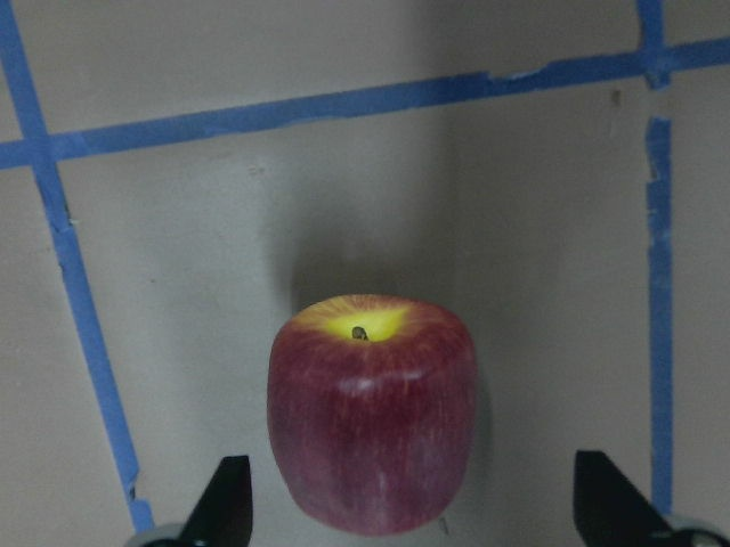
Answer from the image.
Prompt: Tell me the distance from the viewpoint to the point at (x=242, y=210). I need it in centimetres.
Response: 21.0 cm, roughly.

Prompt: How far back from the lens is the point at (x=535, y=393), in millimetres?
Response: 233 mm.

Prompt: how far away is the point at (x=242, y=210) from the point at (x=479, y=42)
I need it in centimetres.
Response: Close to 11.0 cm.

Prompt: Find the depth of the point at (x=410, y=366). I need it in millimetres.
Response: The camera is 158 mm from the point at (x=410, y=366).

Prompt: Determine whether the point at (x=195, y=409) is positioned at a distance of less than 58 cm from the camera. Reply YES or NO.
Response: YES

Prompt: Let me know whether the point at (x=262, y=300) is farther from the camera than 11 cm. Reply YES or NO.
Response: YES

